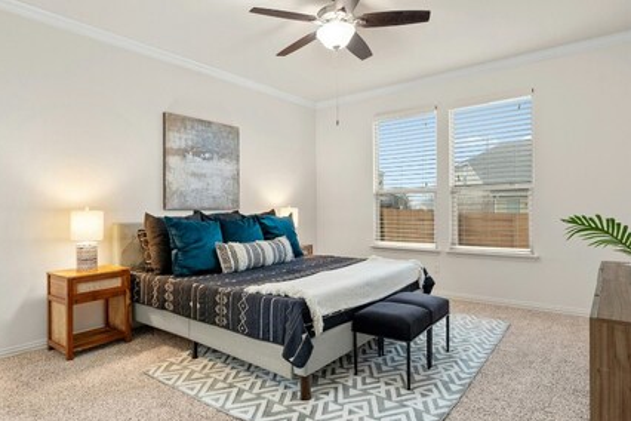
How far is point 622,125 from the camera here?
3.98m

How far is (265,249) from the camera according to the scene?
391 cm

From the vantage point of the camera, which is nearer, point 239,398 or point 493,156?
point 239,398

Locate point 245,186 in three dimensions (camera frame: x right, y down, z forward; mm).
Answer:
(-888, -307, 5097)

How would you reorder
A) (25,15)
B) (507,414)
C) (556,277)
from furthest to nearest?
1. (556,277)
2. (25,15)
3. (507,414)

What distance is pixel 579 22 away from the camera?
12.1 feet

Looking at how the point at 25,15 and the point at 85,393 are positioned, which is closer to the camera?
the point at 85,393

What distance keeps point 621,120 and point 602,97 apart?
0.29 m

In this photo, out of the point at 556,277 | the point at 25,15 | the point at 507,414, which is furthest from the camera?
the point at 556,277

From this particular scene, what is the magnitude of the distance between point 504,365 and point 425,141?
2.98 meters

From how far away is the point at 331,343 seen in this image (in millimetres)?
2643

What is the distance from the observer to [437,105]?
5.03 metres

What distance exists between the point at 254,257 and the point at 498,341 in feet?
7.22

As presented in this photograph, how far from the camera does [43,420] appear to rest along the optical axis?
7.15 ft

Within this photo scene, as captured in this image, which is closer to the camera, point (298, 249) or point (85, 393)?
point (85, 393)

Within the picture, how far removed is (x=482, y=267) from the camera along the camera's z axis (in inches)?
187

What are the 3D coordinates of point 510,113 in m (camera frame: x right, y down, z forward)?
(2.15, -1.07, 4.60)

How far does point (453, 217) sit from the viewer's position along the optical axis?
196 inches

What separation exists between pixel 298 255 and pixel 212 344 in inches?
67.4

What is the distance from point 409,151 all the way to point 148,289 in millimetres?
3552

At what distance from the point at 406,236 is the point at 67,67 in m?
4.15

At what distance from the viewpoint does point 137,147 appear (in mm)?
3963

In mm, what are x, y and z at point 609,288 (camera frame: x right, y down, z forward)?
(1399, 370, 2002)
